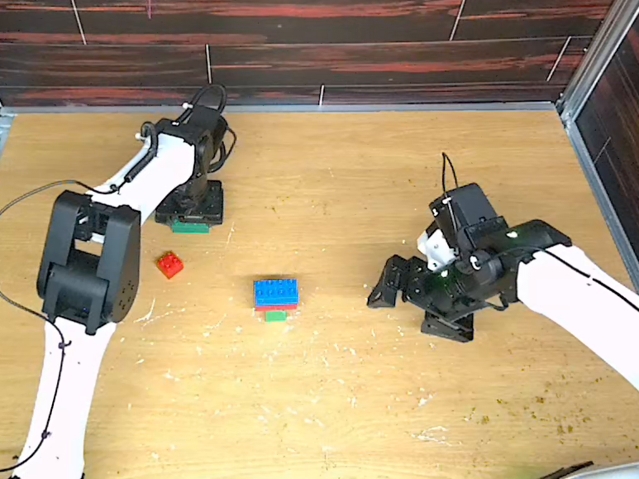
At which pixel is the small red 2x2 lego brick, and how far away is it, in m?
(167, 262), 0.985 m
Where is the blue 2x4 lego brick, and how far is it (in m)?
(269, 292), 0.890 m
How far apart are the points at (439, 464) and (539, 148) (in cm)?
63.7
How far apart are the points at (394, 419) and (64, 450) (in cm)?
45.3
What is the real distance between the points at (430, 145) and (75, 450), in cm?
82.2
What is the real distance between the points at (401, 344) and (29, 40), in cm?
84.4
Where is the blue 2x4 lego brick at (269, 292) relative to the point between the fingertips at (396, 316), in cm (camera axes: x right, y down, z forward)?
-17.7, -2.6, 4.0
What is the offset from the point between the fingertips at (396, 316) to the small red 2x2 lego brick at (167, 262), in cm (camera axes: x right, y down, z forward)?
-34.0, -5.4, 13.5
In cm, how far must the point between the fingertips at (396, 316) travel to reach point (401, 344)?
9.3
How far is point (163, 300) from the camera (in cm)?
96.8
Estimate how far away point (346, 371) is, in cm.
89.3
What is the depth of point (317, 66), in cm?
116.0
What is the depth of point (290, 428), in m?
0.85
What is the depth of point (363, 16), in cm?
107.5
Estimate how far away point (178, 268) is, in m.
0.99
